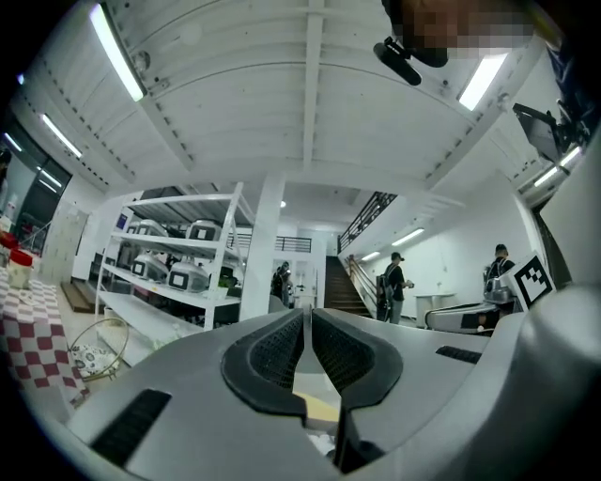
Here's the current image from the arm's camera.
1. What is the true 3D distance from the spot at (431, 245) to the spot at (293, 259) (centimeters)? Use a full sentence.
Going straight from the spot at (431, 245) to the spot at (293, 259) covers 552.3 centimeters.
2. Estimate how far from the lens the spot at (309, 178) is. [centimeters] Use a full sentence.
From where the picture was taken, the spot at (309, 178) is about 185.3 centimeters away.
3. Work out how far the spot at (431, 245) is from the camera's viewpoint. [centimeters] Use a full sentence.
Measured from the camera, the spot at (431, 245) is 288.5 centimeters away.
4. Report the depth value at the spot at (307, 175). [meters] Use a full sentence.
Looking through the camera, the spot at (307, 175) is about 1.813 meters away.
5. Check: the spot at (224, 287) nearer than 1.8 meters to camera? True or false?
True
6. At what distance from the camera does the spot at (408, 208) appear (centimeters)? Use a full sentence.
The distance between the lens and the spot at (408, 208) is 253.9 centimeters.
